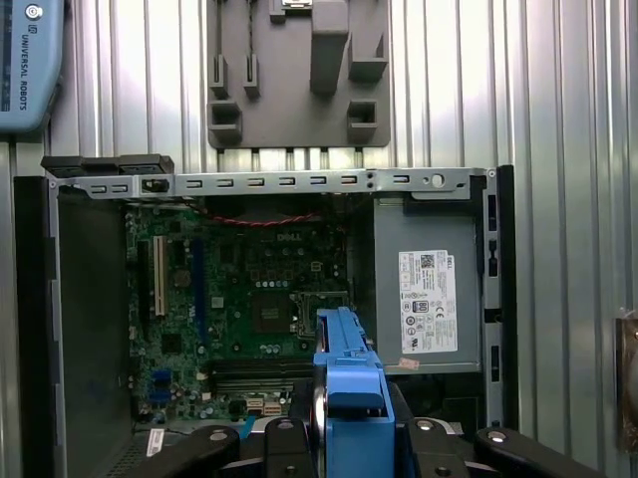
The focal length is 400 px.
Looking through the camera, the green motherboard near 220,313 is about 44 cm away.
